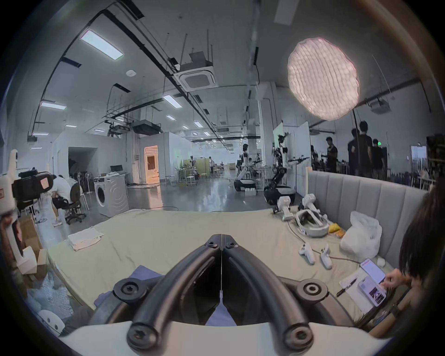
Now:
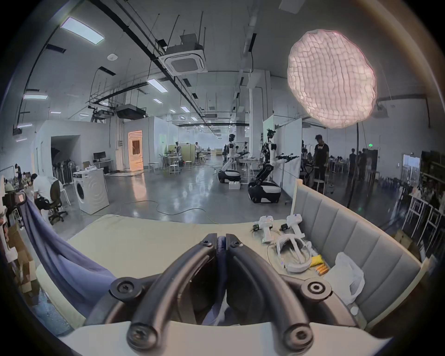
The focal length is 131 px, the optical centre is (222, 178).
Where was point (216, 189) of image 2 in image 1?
[233, 196]
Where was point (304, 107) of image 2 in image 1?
[306, 107]
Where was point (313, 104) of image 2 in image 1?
[312, 103]
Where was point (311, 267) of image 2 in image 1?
[329, 233]
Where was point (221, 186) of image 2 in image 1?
[238, 194]
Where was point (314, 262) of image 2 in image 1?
[332, 228]
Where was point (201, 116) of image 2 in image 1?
[213, 131]
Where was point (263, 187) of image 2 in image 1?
[278, 189]
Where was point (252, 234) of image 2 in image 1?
[272, 216]
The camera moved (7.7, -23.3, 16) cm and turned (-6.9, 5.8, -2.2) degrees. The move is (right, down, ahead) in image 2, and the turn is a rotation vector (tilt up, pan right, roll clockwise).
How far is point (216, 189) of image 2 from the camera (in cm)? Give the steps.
In image 1: (233, 196)
Lens distortion: small
Corrected for the turn = (233, 196) rotated by (6.9, -5.8, 2.2) degrees = (219, 180)
Disparity in y = 180 - 189 = -9 px, too small to triangulate
Depth ≈ 363.1 cm
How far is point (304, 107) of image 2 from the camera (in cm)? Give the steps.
In image 1: (306, 107)
Lens distortion: too large to triangulate
Depth ≈ 97.3 cm
